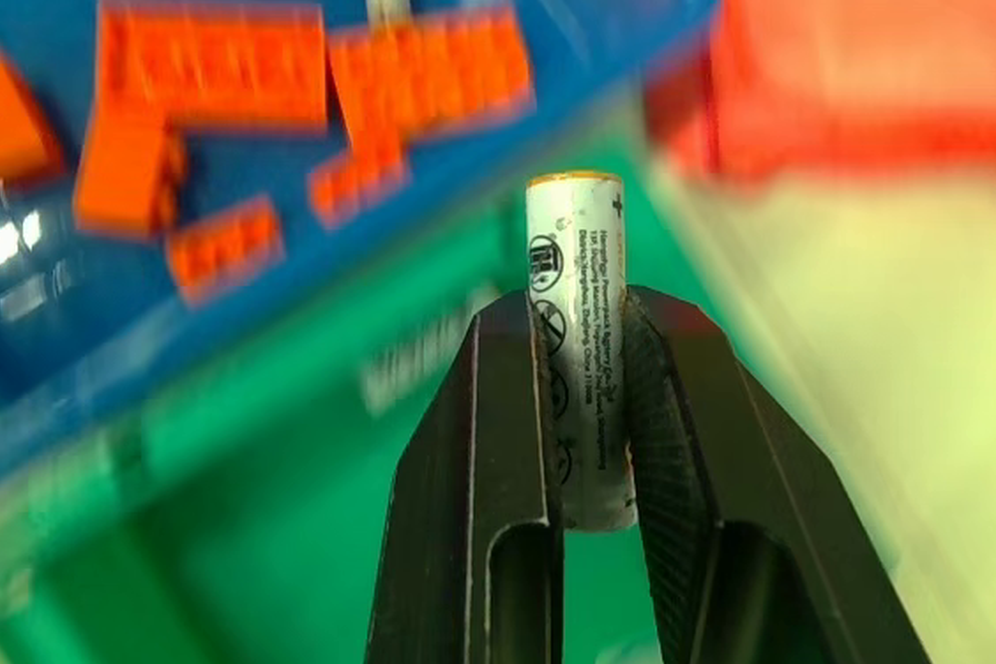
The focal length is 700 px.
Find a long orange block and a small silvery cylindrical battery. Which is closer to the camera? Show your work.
Long orange block: at (216, 64), depth ~ 19.6 cm
Small silvery cylindrical battery: at (576, 209), depth ~ 9.1 cm
Comparison: 9.1 < 19.6
Answer: small silvery cylindrical battery
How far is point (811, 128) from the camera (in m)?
0.25
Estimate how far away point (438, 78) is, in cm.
21.2
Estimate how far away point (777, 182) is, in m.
0.26
